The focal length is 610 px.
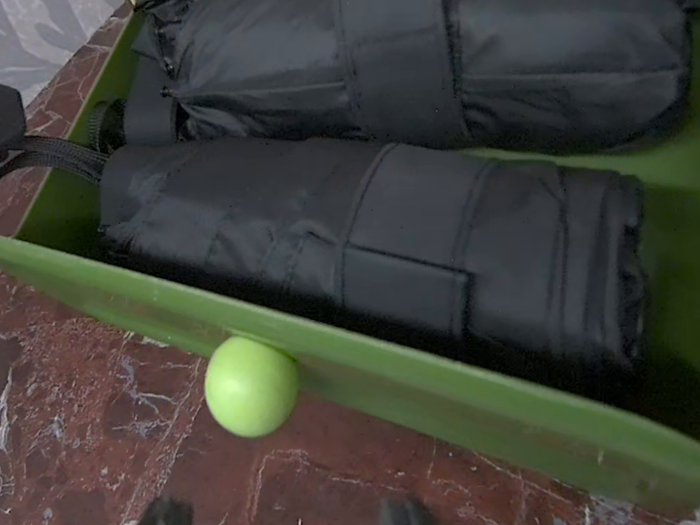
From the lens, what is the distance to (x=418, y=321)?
148 mm

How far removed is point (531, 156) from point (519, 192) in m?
0.044

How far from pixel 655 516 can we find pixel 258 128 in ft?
0.717

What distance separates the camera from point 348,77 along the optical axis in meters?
0.172

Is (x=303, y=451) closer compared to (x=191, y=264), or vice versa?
(x=191, y=264)

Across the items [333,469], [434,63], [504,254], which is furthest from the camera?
[333,469]

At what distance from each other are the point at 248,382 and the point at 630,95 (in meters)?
0.115

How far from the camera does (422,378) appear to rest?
0.413 feet

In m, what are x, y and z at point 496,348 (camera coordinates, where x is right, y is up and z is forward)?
(0.031, -0.017, 0.144)

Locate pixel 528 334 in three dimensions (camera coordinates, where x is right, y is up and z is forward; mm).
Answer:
(37, -13, 139)

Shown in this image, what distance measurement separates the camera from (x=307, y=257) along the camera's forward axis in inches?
6.27

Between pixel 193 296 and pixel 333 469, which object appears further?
pixel 333 469

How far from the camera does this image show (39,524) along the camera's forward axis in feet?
1.149

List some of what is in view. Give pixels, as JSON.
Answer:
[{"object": "open green drawer", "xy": [373, 387]}]

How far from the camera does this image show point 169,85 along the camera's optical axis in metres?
0.202

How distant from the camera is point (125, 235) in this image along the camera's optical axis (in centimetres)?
18.9

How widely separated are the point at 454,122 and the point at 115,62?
0.128 metres

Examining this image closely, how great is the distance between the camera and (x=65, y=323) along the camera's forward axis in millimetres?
421
